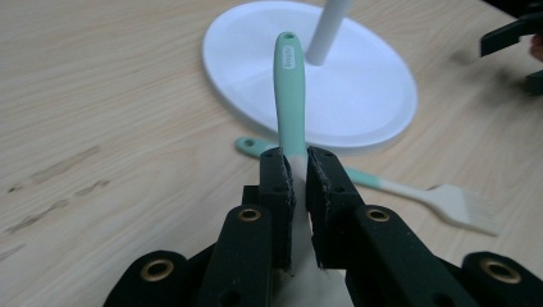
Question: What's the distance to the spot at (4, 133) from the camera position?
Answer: 17.6 centimetres or so.

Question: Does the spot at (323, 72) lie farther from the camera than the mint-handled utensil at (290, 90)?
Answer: Yes.

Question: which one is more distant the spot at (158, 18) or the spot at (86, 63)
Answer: The spot at (158, 18) is further away.

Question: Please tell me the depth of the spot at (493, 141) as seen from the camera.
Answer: Roughly 26.9 centimetres.

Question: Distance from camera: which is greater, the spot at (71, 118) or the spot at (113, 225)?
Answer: The spot at (71, 118), I'd say.

